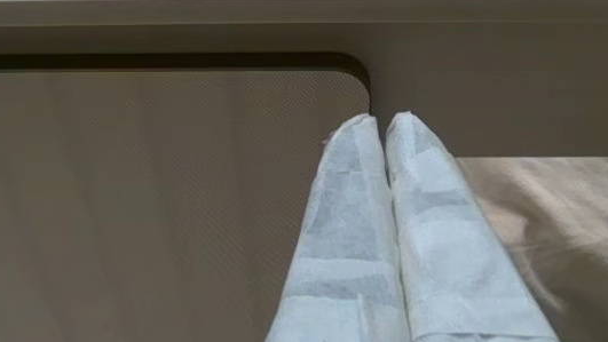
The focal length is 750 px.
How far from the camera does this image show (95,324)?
0.50 m

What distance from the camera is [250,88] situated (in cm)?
36.2

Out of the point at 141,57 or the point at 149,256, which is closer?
the point at 141,57

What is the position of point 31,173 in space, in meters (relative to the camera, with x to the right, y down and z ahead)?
(-0.147, 0.001, 0.405)

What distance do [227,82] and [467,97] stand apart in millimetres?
122

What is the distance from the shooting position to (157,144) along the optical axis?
0.39 meters

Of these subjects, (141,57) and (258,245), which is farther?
(258,245)

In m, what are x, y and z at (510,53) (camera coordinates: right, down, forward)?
(0.100, -0.057, 0.357)

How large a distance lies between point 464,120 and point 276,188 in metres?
0.11

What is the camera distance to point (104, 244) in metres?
0.44

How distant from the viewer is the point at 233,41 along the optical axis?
0.35 m

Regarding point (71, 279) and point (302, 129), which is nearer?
point (302, 129)

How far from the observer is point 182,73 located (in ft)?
1.17

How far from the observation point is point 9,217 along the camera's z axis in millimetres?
430

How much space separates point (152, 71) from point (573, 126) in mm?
219

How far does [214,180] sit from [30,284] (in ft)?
0.52

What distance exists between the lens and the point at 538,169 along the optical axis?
668 millimetres

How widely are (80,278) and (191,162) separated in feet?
0.42

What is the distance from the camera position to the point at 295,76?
1.170 ft

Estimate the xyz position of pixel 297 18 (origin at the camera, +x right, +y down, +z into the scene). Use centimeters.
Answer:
(-0.3, -7.0, 34.3)

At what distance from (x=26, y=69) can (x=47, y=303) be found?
7.36 inches
